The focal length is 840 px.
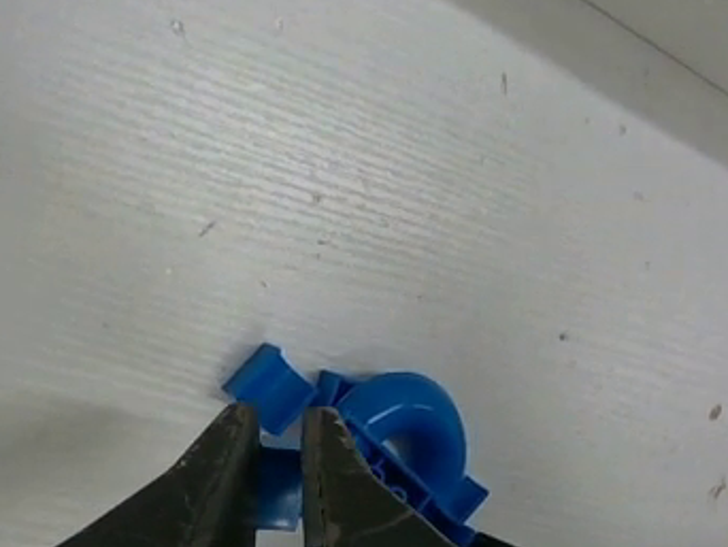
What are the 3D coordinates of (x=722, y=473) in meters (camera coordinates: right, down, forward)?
(0.119, 0.067, 0.276)

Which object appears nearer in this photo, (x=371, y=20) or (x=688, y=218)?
(x=371, y=20)

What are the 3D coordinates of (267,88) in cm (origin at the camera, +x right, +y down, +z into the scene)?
(-2.3, -4.3, 19.8)

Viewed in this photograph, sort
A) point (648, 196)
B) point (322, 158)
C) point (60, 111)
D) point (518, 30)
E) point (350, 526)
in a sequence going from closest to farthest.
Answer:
point (350, 526) < point (60, 111) < point (322, 158) < point (518, 30) < point (648, 196)

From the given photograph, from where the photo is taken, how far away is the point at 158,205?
0.19 m

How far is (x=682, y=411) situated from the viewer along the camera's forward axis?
0.27 metres

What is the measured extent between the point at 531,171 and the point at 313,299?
7.4 centimetres

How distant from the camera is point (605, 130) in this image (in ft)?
0.81

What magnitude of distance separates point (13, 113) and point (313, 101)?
69 millimetres

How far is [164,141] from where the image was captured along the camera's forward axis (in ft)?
0.62

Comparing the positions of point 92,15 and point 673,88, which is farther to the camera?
point 673,88

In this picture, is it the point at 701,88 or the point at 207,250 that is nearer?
the point at 207,250

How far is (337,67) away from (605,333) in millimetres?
112

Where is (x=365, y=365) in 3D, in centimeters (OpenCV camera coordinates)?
(0.0, 2.4, 21.3)

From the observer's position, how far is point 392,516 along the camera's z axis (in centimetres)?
9.2

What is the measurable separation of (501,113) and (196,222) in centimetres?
9.0

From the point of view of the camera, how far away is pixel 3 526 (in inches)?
6.85

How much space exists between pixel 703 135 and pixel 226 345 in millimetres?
165

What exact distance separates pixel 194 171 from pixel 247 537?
9.9cm

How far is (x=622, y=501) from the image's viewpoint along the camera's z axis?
25.7 centimetres

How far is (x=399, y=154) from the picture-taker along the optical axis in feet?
0.71

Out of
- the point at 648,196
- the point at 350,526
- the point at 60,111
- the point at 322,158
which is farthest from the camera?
the point at 648,196

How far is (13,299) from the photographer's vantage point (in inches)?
6.85
